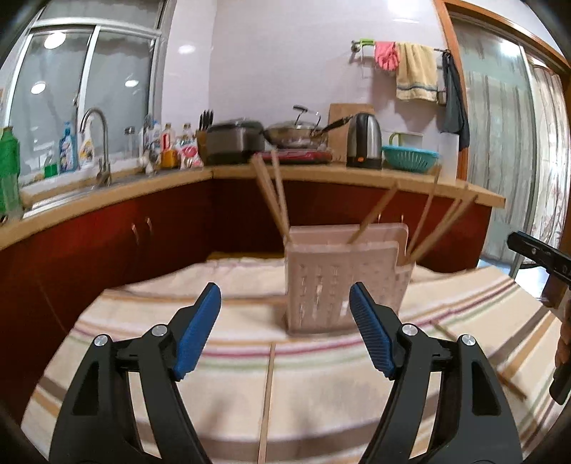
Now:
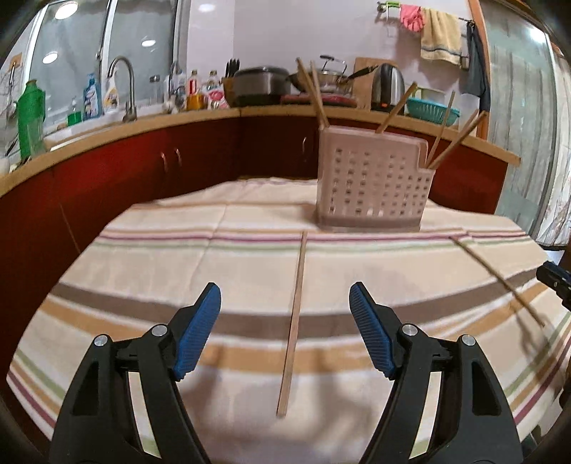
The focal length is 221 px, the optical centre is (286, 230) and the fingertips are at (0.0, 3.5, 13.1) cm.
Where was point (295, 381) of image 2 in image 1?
out of view
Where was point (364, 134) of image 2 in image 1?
[331, 249]
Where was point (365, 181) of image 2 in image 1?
[335, 291]
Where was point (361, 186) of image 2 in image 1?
[331, 298]
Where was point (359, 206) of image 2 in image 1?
[330, 315]
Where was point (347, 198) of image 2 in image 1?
[316, 310]
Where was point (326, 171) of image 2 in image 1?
[291, 287]
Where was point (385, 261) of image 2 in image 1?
[357, 372]
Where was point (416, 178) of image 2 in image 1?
[394, 277]
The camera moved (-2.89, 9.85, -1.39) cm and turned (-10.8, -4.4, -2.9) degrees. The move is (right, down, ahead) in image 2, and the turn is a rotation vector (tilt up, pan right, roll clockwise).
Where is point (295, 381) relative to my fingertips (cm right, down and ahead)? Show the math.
In image 1: out of view, so can't triangulate
Depth ≈ 13.8 cm
Right of the camera ≈ 0.7 cm
Down from the camera ≈ 11.4 cm
From the fingertips = (right, down, depth) − fingertips = (0.7, 11.4, 13.8) − (0.0, 3.5, 13.1) = (0.7, 7.9, 0.7) cm
Would the fingertips close on that exact spot? no
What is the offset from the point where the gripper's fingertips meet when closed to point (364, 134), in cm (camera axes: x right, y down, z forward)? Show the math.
In image 1: (331, 249)
Lens distortion: too large to triangulate
Depth ≈ 24.6 cm
Right of the camera ≈ 9.8 cm
Down from the camera ≈ -12.1 cm
From the fingertips = (right, down, depth) − fingertips = (9.8, -12.1, 24.6) − (0.0, 3.5, 13.1) = (9.8, -15.6, 11.5) cm
Would the fingertips close on that exact spot? no
